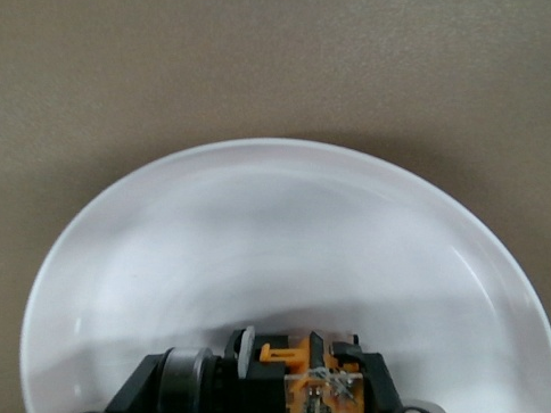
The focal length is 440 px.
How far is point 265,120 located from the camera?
147 millimetres

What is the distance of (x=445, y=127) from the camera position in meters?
0.139

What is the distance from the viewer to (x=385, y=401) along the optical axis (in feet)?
0.392

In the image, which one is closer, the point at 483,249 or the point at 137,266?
the point at 483,249

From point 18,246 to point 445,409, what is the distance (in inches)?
6.75

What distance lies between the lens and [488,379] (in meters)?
0.149

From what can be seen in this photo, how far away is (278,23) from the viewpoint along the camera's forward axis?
0.140 metres

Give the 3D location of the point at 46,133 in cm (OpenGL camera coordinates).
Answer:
(-8.2, 2.6, -16.0)

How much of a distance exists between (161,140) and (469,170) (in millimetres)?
104

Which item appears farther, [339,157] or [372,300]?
[372,300]

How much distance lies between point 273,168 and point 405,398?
0.317 ft

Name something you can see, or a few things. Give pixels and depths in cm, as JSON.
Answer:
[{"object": "orange switch", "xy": [290, 405], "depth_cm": 13.0}]

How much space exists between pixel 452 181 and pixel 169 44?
0.104 metres

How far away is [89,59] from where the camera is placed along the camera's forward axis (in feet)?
0.498

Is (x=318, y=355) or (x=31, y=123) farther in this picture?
(x=31, y=123)

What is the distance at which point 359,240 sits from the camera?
14.6cm

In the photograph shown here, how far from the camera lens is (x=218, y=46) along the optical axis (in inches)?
5.68

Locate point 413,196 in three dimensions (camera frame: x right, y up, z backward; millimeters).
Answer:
(42, 3, -132)
